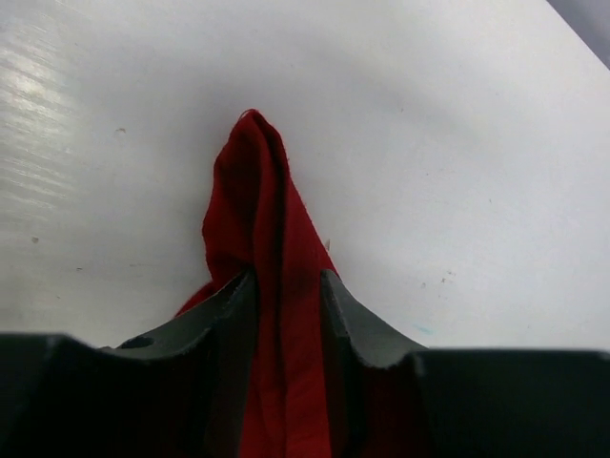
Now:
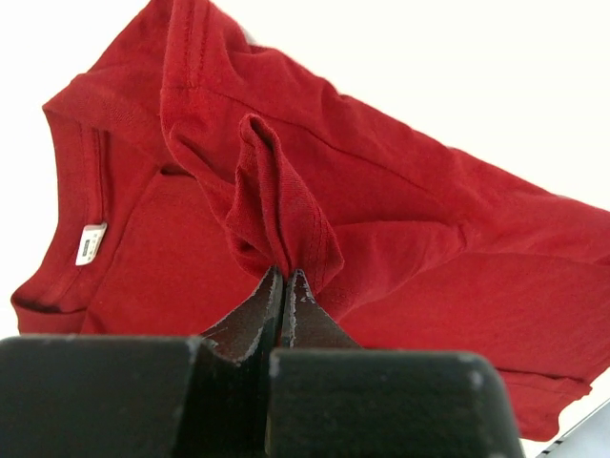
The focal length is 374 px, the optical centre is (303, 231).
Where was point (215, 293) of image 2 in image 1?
out of view
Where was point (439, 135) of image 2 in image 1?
out of view
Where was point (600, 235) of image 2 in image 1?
out of view
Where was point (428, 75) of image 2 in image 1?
out of view
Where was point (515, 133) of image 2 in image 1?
out of view
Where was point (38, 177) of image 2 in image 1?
out of view
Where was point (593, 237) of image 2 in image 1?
out of view
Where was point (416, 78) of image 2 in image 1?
out of view
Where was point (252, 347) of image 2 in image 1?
on the gripper
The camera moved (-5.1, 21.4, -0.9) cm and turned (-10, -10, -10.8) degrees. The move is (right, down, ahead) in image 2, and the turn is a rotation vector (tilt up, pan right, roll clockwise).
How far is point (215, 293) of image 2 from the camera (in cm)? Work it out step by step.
In image 1: out of view, so can't triangulate
Depth by eye ≈ 29.7 cm
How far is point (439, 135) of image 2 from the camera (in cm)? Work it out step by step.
In image 1: out of view, so can't triangulate
Depth by eye ≈ 27.0 cm
